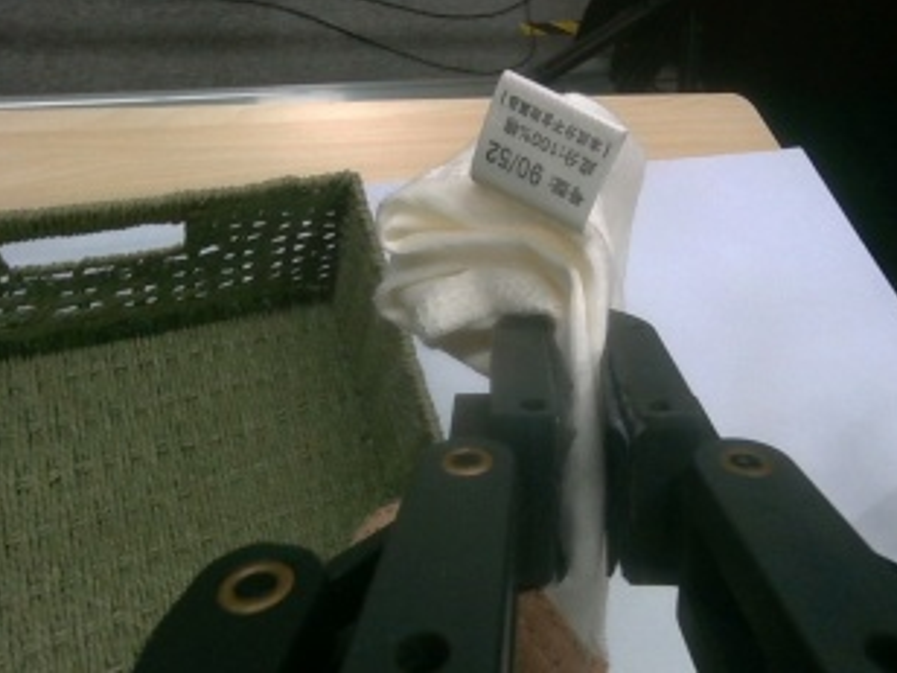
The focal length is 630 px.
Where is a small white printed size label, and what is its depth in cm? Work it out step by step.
Position in the image: (548, 147)
Edge pixels: (518, 200), (566, 104)
Span in the image = √((566 − 518)² + (200 − 104)²) = 107 px
True span ≈ 1.8 cm
Depth = focal length × true span / span in the image = 630 × 1.8 / 107 = 10.6 cm
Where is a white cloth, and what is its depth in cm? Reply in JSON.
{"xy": [487, 260], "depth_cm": 10.9}
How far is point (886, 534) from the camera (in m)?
0.508
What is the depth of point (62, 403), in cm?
34.0
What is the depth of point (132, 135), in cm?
45.9
